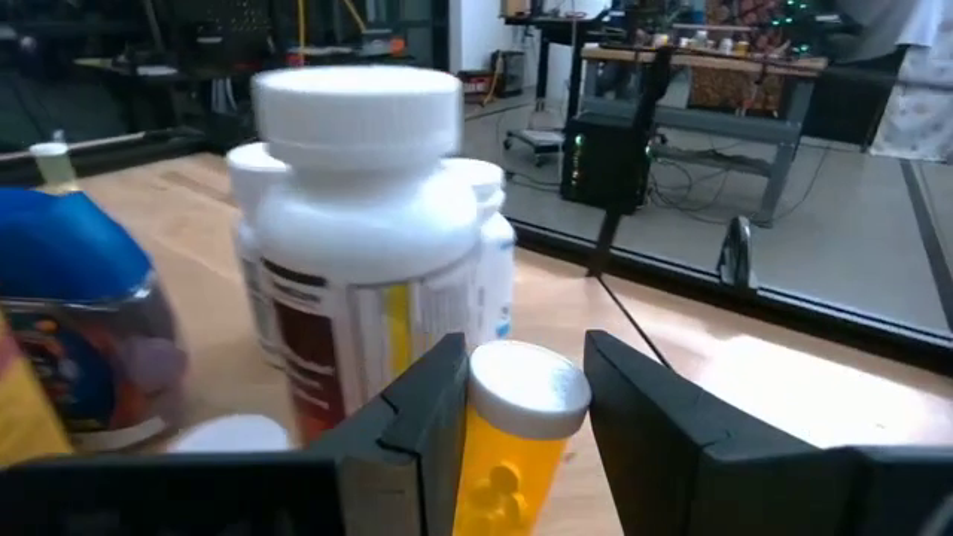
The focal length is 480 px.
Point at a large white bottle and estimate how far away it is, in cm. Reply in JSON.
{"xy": [368, 224], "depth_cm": 12.4}
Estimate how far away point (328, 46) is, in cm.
256.6
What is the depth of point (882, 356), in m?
0.31
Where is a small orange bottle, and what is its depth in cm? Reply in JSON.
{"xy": [527, 389], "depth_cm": 9.3}
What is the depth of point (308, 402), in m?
0.15
